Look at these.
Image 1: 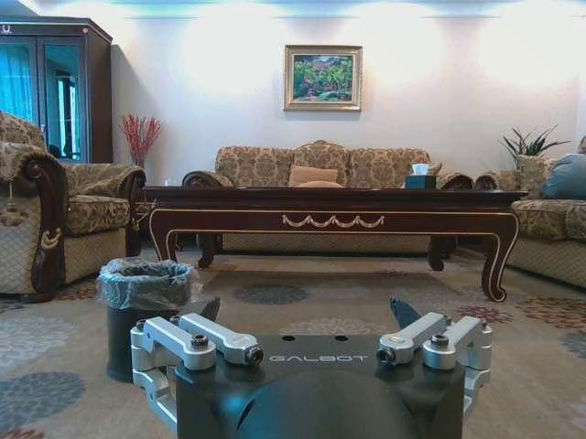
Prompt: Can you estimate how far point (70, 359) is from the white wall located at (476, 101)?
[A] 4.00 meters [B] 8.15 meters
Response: [A] 4.00 meters

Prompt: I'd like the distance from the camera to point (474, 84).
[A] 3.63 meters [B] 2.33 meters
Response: [A] 3.63 meters

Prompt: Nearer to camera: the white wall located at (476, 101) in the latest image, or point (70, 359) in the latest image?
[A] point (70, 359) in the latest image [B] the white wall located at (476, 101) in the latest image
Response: [A] point (70, 359) in the latest image

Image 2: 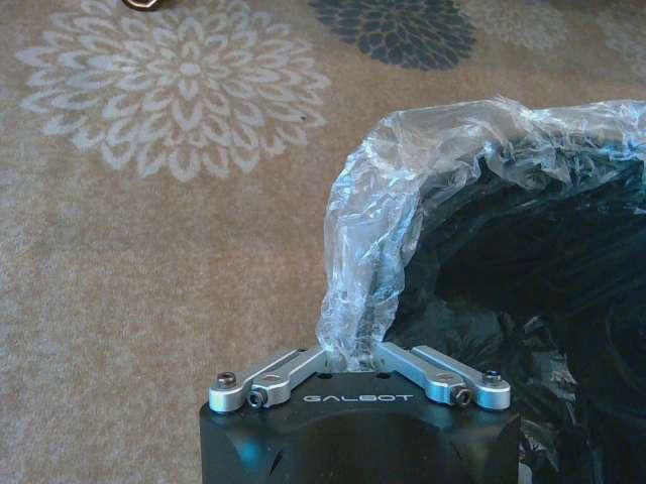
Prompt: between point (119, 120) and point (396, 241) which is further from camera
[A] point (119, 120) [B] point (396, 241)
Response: [A] point (119, 120)

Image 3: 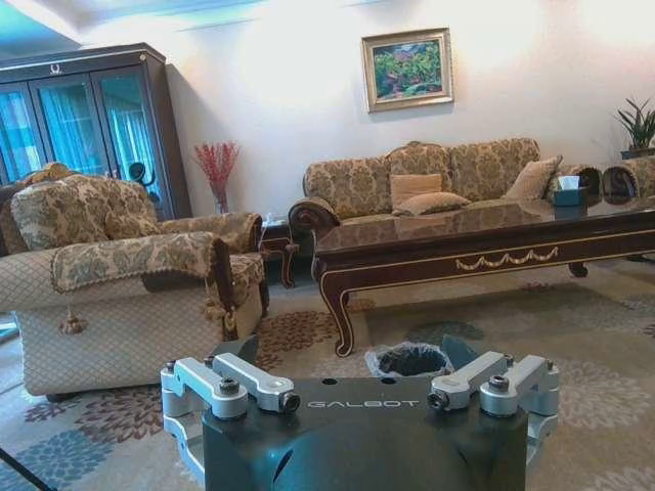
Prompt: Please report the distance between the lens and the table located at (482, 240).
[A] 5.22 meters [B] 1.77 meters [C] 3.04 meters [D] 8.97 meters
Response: [B] 1.77 meters

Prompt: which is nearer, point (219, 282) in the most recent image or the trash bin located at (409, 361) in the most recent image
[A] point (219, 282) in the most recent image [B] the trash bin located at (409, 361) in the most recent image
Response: [B] the trash bin located at (409, 361) in the most recent image

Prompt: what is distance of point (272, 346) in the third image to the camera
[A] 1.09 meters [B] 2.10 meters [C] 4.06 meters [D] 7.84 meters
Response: [B] 2.10 meters

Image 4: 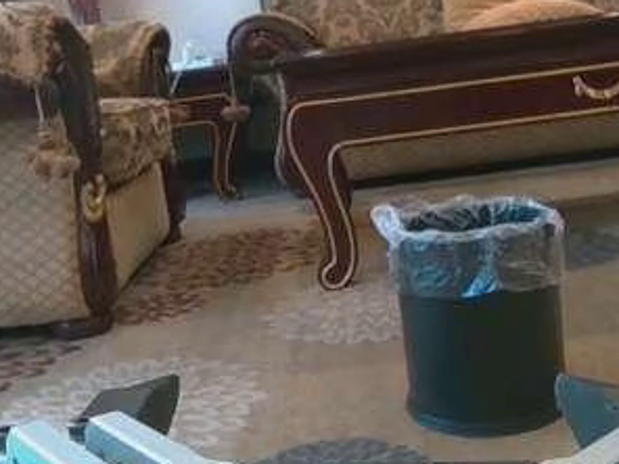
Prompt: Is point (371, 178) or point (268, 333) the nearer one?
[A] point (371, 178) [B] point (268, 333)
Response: [B] point (268, 333)

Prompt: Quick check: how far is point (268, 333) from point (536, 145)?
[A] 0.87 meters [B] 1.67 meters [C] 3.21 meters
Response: [B] 1.67 meters

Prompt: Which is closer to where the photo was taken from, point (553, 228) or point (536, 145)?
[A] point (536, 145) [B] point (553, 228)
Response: [B] point (553, 228)

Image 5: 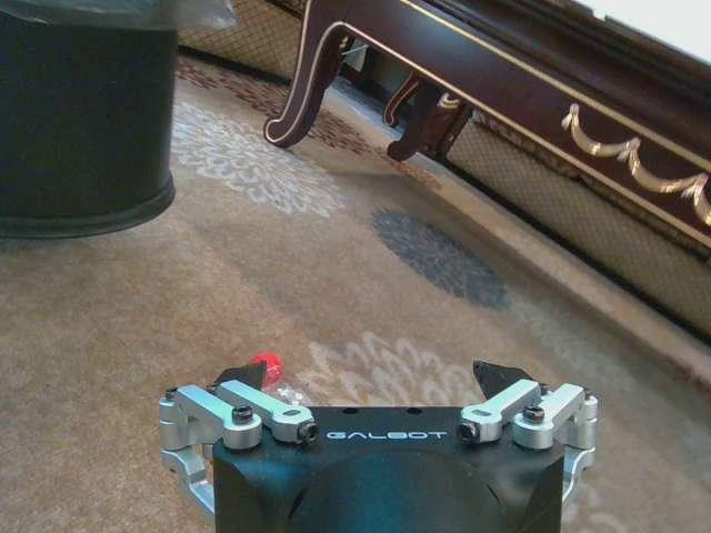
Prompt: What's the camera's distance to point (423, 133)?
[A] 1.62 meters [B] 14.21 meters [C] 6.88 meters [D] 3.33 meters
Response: [A] 1.62 meters

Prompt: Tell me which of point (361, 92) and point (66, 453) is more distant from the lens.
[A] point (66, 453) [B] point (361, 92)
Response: [B] point (361, 92)

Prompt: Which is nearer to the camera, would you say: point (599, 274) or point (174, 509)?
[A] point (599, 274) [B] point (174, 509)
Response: [B] point (174, 509)

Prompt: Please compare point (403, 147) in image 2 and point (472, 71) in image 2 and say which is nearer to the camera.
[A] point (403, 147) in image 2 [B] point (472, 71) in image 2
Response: [A] point (403, 147) in image 2

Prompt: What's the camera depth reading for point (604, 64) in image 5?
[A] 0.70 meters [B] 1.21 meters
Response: [A] 0.70 meters

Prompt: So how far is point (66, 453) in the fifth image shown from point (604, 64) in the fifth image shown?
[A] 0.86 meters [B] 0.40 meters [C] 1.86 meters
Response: [A] 0.86 meters

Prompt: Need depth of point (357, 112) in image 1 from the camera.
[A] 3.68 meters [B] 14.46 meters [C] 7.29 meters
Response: [A] 3.68 meters

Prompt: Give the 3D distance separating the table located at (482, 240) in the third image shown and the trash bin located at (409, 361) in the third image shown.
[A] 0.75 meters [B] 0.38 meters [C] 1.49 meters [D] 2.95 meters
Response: [A] 0.75 meters

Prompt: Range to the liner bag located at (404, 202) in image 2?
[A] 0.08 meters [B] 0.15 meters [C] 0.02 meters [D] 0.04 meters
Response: [B] 0.15 meters

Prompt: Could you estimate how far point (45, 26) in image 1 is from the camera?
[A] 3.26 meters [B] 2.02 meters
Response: [A] 3.26 meters

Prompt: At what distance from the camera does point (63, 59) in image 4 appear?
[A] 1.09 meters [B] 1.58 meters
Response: [B] 1.58 meters

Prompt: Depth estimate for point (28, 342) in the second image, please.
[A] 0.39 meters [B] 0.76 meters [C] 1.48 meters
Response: [A] 0.39 meters

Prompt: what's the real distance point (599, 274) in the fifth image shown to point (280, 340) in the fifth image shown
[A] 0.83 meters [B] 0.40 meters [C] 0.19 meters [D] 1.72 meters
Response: [D] 1.72 meters

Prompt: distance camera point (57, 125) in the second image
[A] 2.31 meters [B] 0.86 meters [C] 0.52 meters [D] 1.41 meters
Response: [C] 0.52 meters

